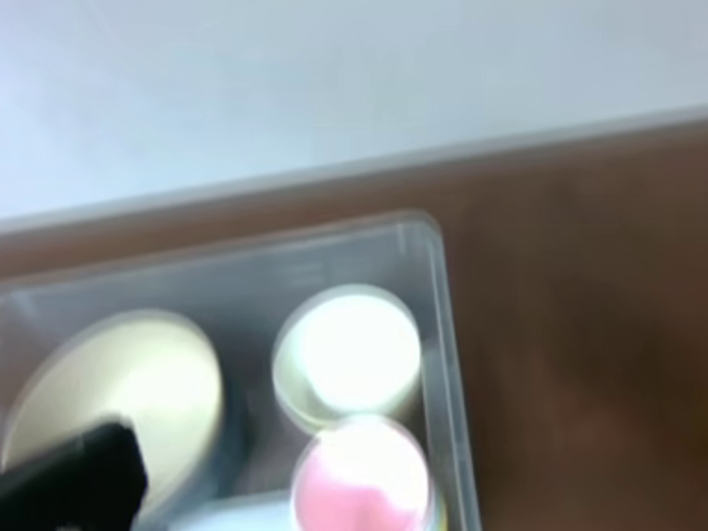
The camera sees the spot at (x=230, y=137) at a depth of 653 millimetres.
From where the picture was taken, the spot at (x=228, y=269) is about 498 millimetres away.
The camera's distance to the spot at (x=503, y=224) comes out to 640 millimetres.
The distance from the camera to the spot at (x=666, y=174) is 626 millimetres.
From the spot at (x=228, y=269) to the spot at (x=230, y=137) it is 210 millimetres.
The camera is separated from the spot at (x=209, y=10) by 547 millimetres.
